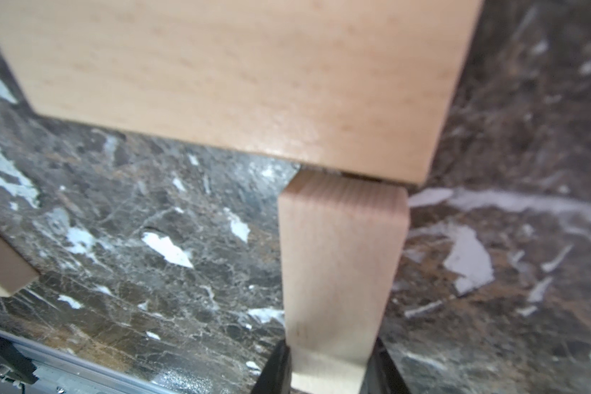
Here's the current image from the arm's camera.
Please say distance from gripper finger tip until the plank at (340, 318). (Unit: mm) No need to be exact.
34

